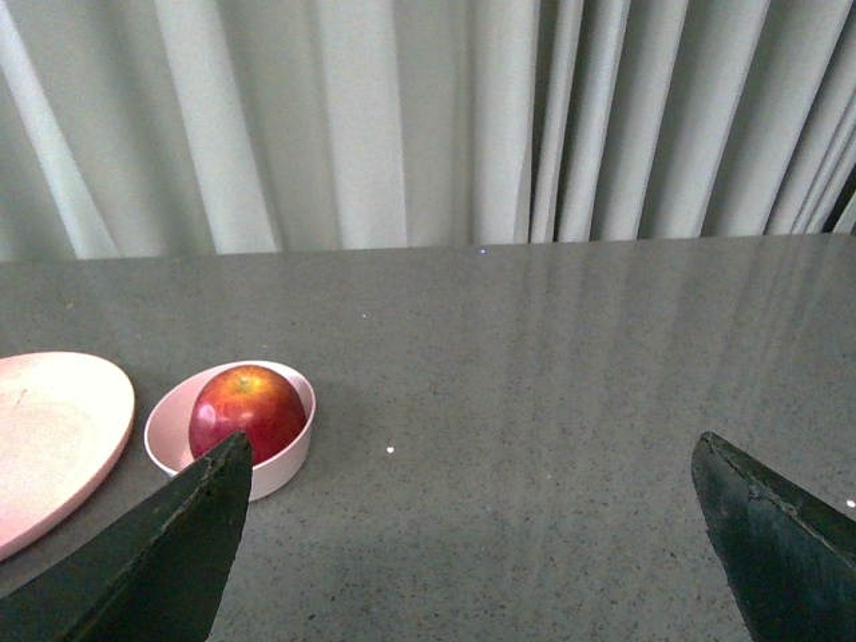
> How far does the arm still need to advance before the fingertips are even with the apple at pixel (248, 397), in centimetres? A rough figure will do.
21 cm
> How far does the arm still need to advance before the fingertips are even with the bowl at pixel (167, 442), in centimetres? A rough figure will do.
21 cm
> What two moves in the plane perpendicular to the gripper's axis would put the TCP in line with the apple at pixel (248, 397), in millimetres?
left 130 mm, down 150 mm
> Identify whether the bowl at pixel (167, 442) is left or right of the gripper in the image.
left
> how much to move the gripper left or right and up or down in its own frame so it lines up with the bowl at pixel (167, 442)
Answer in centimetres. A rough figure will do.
left 20 cm, down 19 cm
